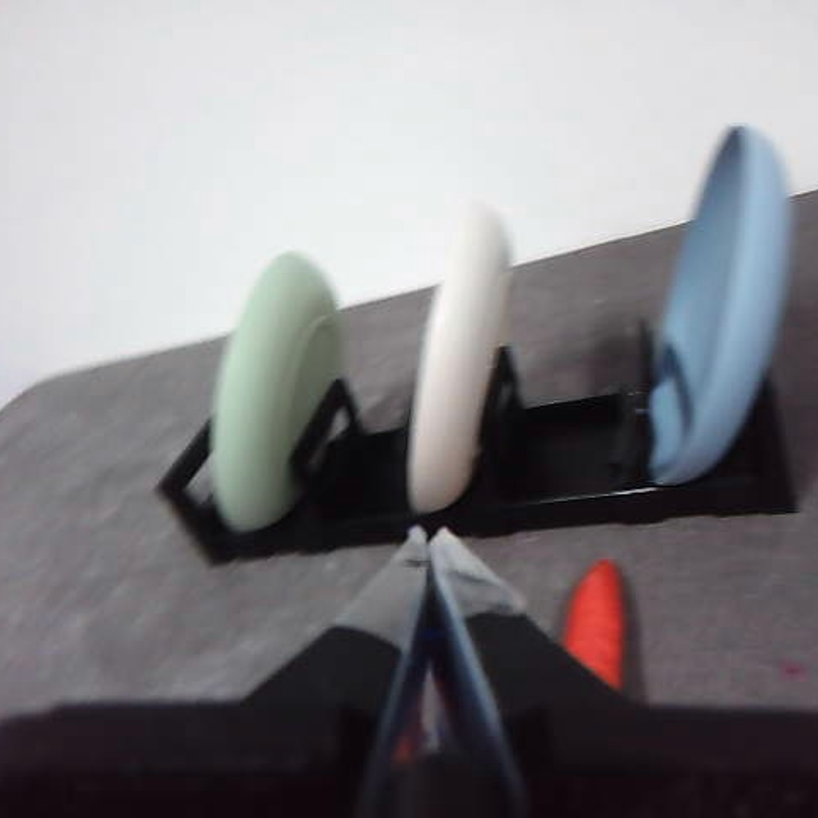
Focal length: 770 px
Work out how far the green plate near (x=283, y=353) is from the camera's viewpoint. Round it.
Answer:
46 centimeters from the camera.
